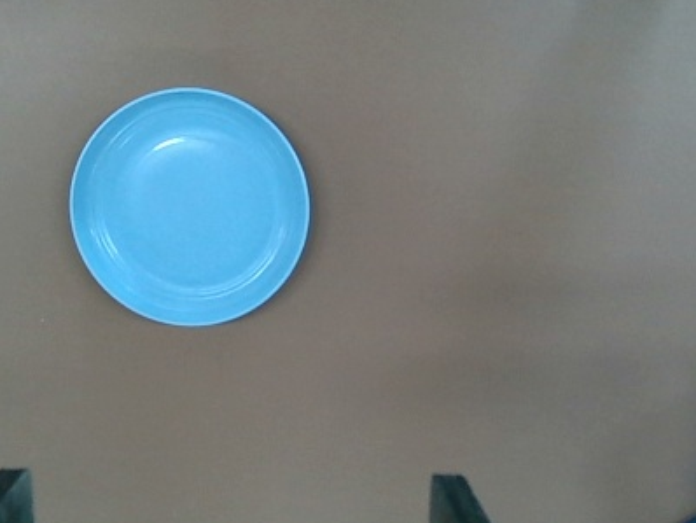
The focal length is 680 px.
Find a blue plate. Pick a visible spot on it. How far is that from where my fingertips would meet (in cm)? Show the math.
Where the fingertips would meet: at (237, 490), depth ≈ 16.4 cm
Blue plate: at (191, 193), depth ≈ 57.7 cm
Forward = object depth - fingertip depth = 57.7 - 16.4 = 41.3 cm
Right of the fingertips ≈ -6.7 cm
Down from the fingertips ≈ -10.3 cm
Straight-line distance = √(forward² + right² + down²) = √(41.3² + (-6.7)² + (-10.3)²) = 43.1 cm
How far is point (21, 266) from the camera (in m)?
0.594
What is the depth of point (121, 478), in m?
0.626
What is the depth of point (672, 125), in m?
0.571
